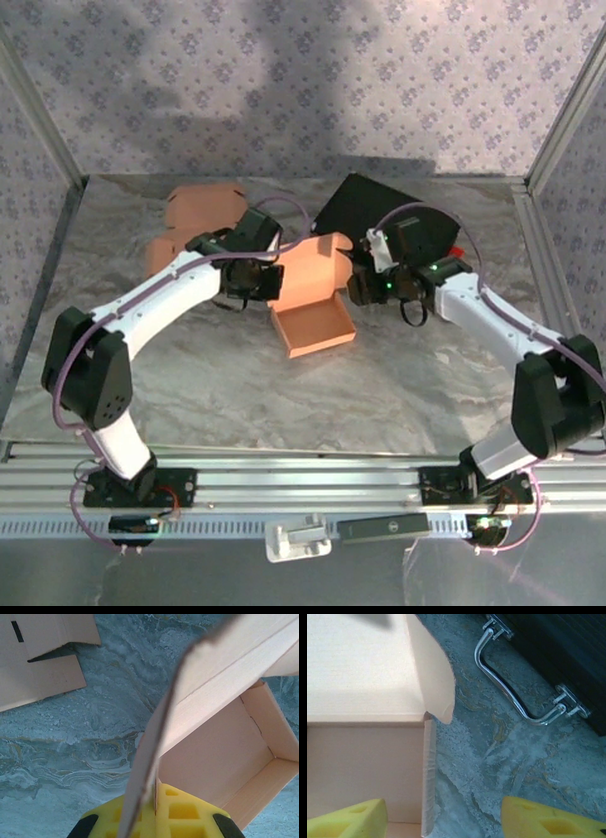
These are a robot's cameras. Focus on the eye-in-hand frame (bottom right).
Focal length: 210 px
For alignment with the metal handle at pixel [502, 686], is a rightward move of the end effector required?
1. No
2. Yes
2
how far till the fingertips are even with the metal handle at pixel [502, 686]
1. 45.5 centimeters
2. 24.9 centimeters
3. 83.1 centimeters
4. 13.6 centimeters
4
